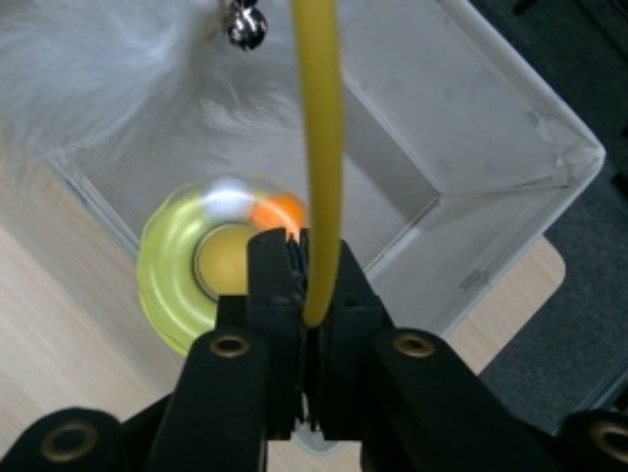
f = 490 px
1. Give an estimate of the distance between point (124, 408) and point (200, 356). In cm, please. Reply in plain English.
In the real scene, point (124, 408) and point (200, 356) are separated by 43.0 cm, point to point.
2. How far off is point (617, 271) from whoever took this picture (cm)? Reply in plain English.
The depth of point (617, 271) is 133.0 cm.
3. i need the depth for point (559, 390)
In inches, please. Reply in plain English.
The distance from the camera to point (559, 390) is 50.0 in.
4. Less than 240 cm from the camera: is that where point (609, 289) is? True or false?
true
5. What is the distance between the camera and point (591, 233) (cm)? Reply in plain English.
Along the camera's viewing axis, point (591, 233) is 131.9 cm out.
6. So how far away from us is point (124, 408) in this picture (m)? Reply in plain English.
Point (124, 408) sits 0.440 m from the camera.
